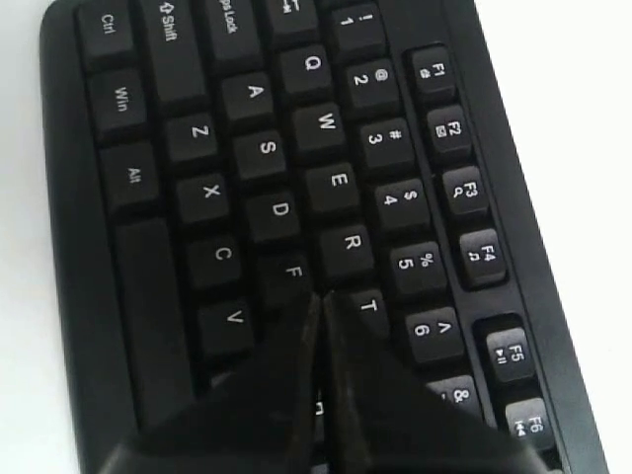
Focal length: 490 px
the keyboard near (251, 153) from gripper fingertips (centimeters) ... 6.2
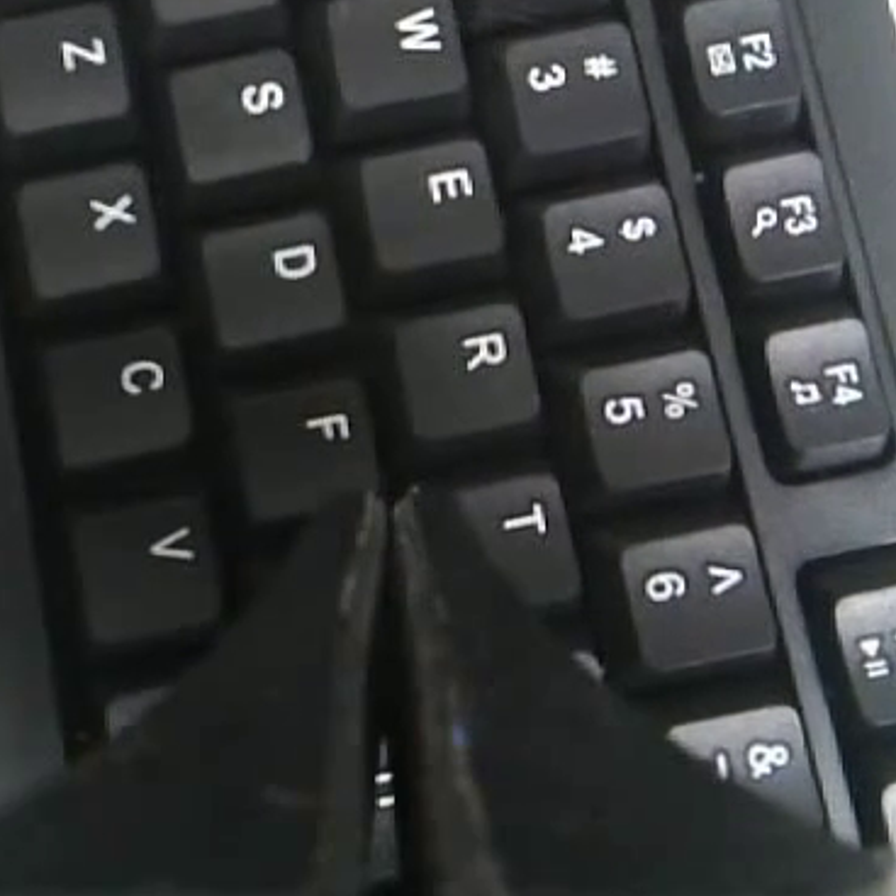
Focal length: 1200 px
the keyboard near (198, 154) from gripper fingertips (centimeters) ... 5.7
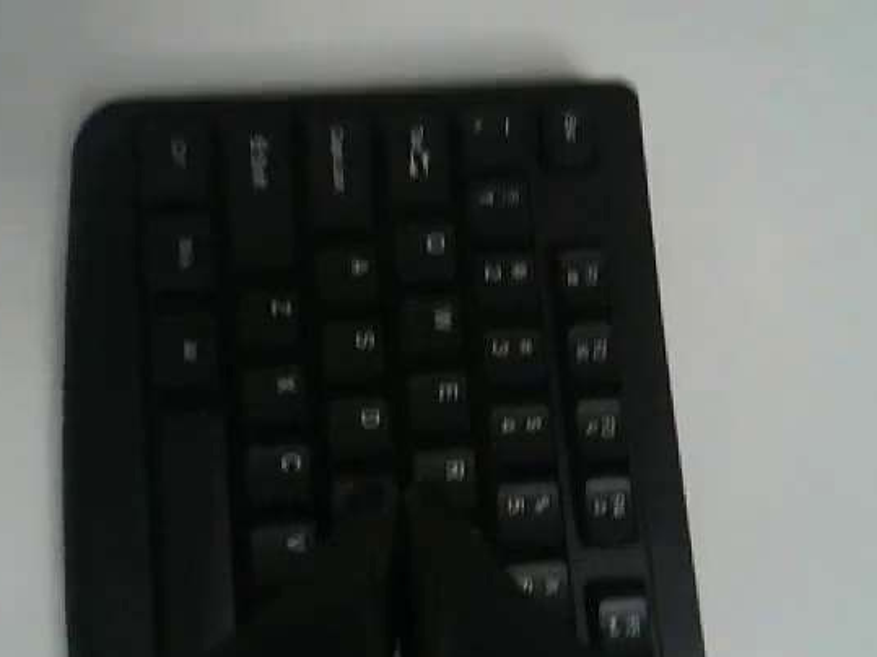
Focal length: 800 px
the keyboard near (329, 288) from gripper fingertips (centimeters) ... 8.5
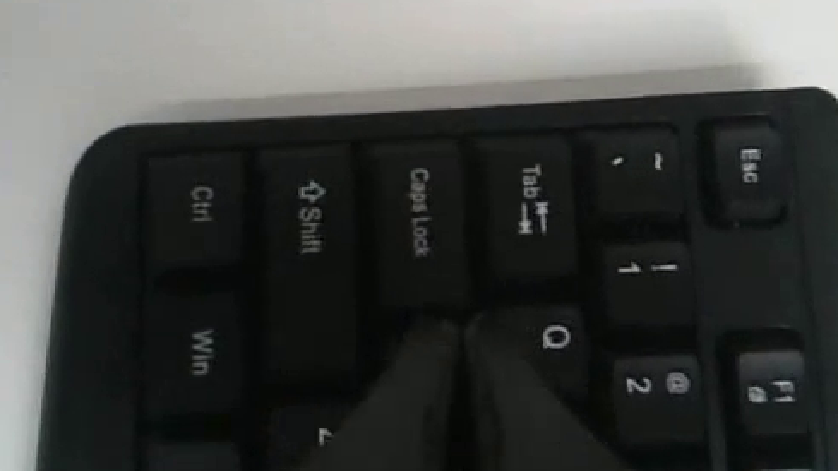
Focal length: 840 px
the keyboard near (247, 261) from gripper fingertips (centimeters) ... 4.7
